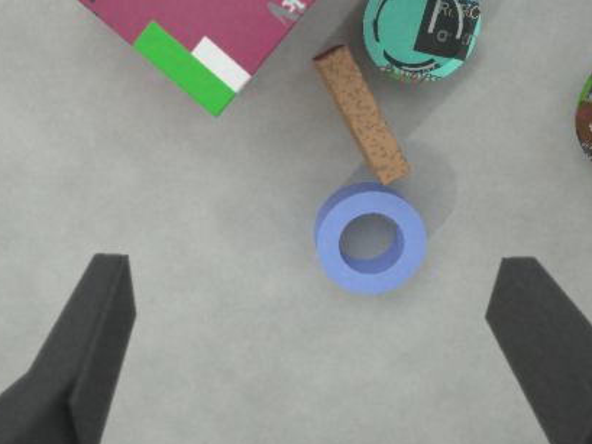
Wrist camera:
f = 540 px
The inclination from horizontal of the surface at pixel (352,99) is 0°.
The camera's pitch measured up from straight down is 18°.
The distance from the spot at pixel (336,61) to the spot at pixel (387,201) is 7.5 cm.
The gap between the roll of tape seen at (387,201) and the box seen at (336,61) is 0.8 cm.
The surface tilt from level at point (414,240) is 0°.
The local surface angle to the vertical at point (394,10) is 90°.
